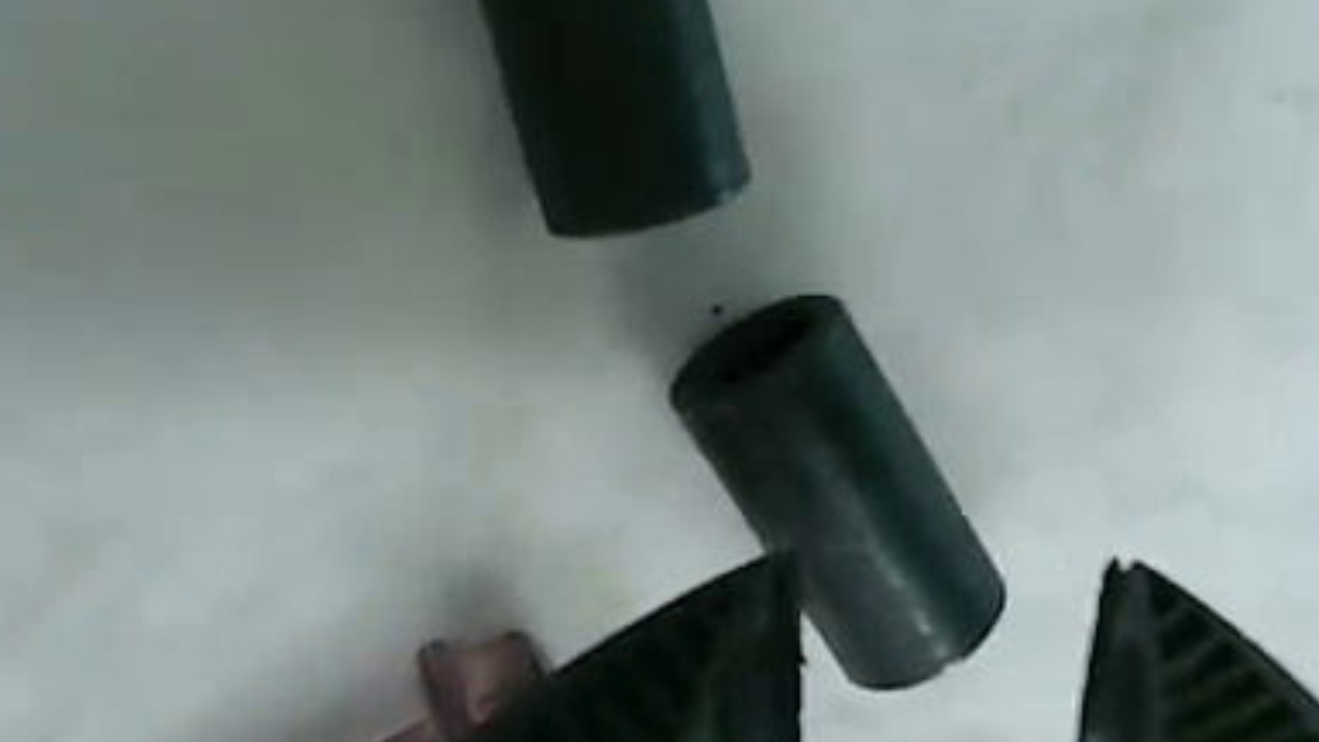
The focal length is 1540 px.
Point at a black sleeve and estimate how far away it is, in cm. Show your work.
Location: (832, 486)
Opposite edges: (738, 322), (944, 667)
Size in the image = √((944 − 738)² + (667 − 322)²) = 402 px
Actual size ≈ 3.9 cm
Distance from the camera = focal length × actual size / size in the image = 1540 × 3.9 / 402 = 14.9 cm
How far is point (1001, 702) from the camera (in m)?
0.168
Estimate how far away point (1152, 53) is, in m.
0.159
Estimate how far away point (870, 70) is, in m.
0.146
